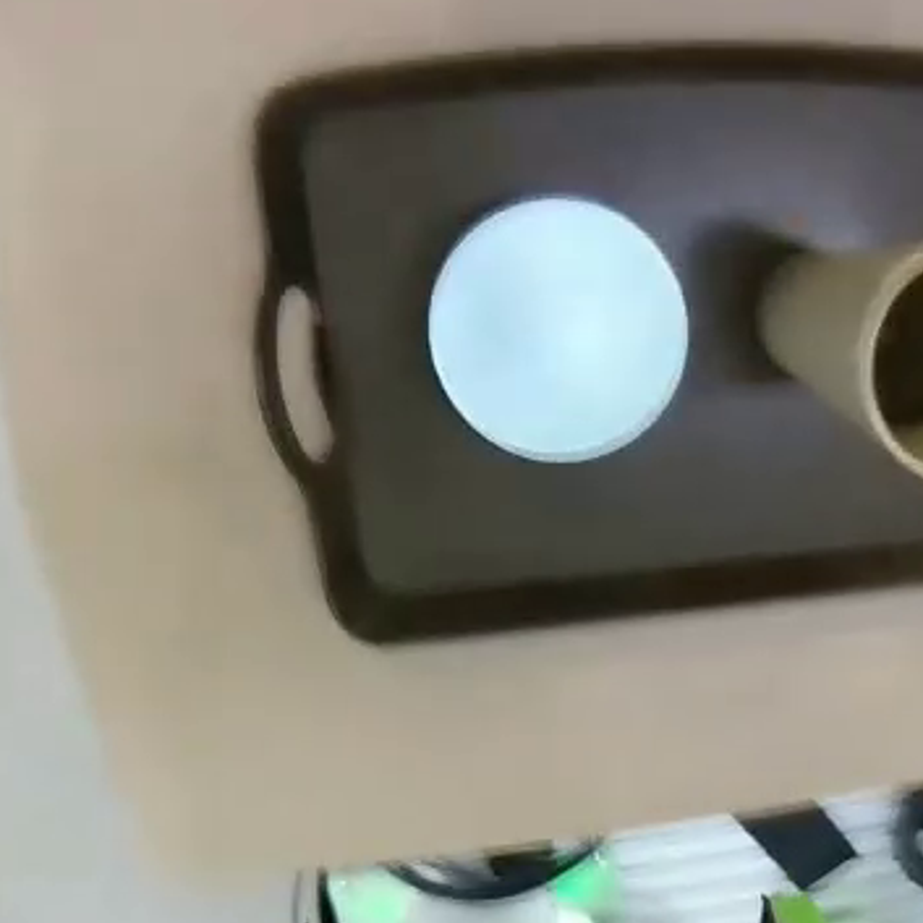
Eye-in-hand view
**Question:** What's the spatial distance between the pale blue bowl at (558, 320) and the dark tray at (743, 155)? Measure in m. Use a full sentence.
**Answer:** The distance from the pale blue bowl at (558, 320) to the dark tray at (743, 155) is 0.134 metres.

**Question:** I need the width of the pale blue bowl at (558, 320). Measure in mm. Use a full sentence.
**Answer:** In reality, the pale blue bowl at (558, 320) is 115 millimetres wide.

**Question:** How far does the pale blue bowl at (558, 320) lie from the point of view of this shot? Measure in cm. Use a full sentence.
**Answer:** Seen from the camera, the pale blue bowl at (558, 320) lies at a depth of 41.8 centimetres.

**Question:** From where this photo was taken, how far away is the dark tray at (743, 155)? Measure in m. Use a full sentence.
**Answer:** The dark tray at (743, 155) has a depth from the camera of 0.427 metres.

